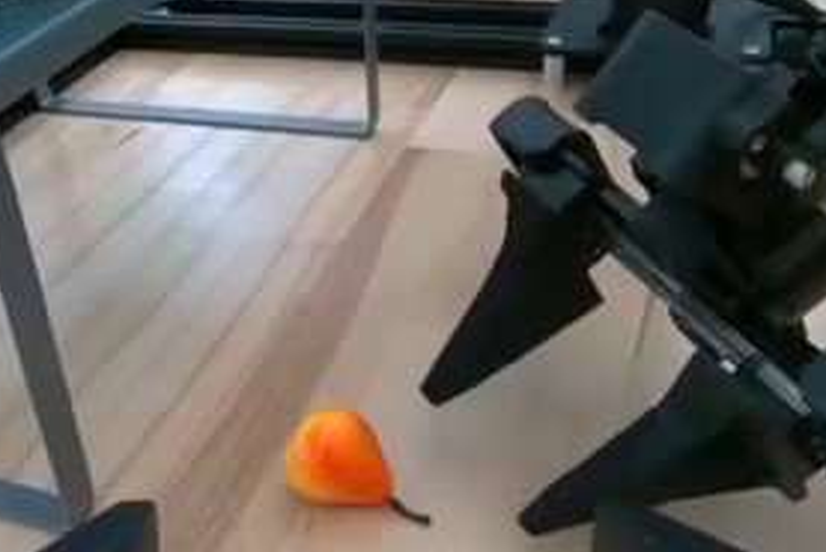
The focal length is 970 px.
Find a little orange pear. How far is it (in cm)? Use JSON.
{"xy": [335, 460], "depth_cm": 30.8}
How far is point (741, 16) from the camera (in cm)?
56.9
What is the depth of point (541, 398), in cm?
35.6
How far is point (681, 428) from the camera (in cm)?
26.9
